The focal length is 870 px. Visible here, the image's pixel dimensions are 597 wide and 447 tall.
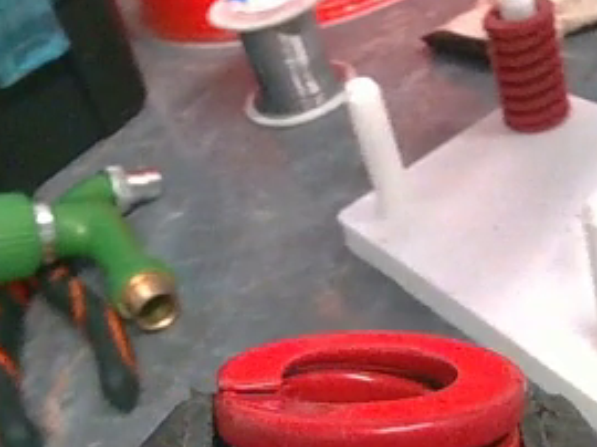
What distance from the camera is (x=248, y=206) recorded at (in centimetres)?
43.9

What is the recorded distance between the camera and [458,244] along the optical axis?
0.341 meters

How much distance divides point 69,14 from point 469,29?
22.8 cm

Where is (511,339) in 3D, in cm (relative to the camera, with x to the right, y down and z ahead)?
(7.3, 4.0, 29.2)

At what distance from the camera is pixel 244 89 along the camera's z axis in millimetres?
550

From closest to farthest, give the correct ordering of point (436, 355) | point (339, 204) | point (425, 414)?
point (425, 414) < point (436, 355) < point (339, 204)

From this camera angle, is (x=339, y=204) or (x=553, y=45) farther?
(x=339, y=204)

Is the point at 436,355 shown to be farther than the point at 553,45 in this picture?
No

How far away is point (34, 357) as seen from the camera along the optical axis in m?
0.396

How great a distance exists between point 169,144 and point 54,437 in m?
0.217

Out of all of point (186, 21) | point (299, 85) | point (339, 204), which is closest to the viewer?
point (339, 204)

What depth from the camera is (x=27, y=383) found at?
383 millimetres

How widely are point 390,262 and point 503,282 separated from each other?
0.051 m

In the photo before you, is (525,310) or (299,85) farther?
(299,85)

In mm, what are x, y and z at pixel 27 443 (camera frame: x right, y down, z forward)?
(-101, 82, 339)

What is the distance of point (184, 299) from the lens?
0.396 metres

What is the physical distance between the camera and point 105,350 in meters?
0.359

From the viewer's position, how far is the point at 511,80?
369 mm

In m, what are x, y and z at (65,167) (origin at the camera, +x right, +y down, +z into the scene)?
(-0.138, -0.034, 0.530)

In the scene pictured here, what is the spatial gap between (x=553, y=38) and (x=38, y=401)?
266 mm

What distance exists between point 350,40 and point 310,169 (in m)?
0.149

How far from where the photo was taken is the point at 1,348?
392 millimetres

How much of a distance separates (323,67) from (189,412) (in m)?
0.413
